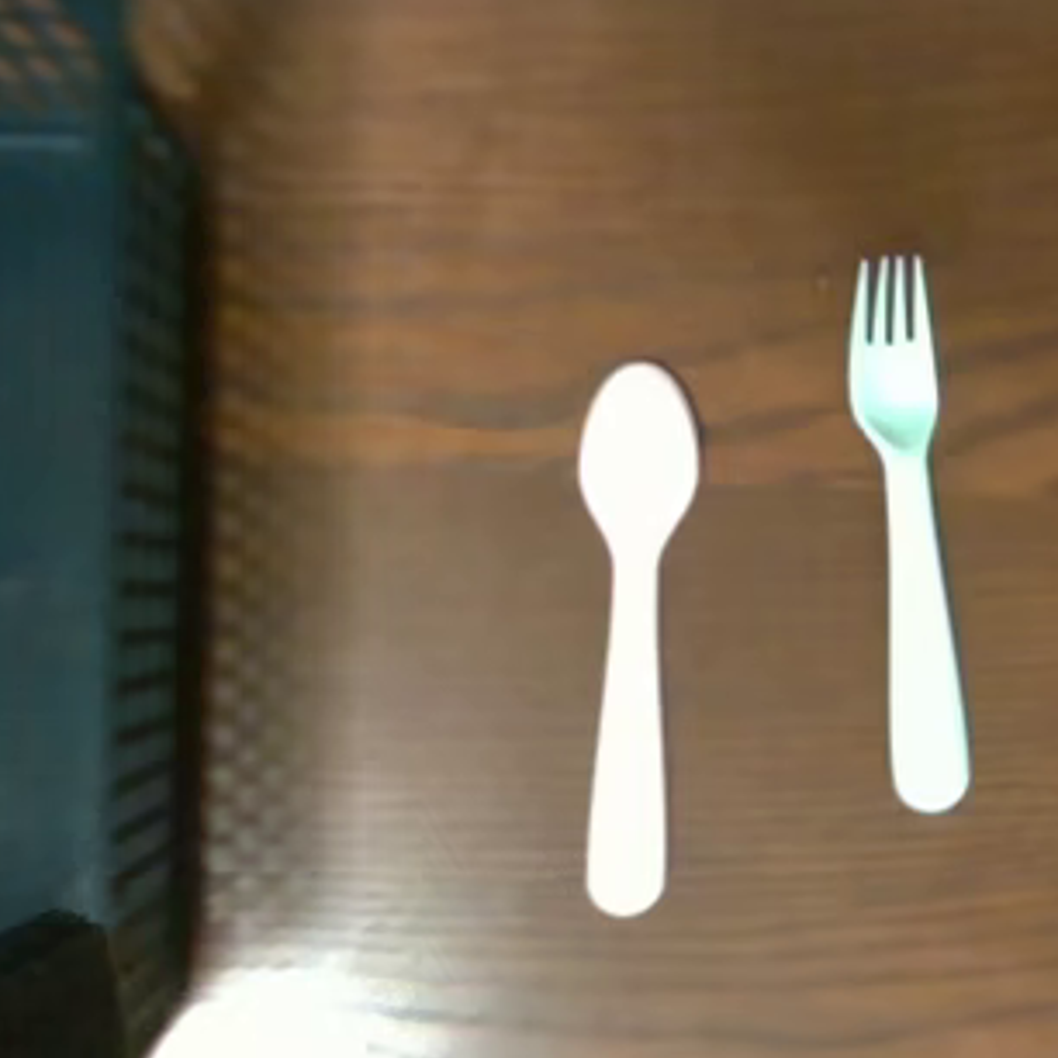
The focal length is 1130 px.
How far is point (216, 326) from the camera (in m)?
0.326
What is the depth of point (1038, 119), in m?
0.332
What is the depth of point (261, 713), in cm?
32.6
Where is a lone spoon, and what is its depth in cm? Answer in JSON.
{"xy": [630, 644], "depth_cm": 32.8}
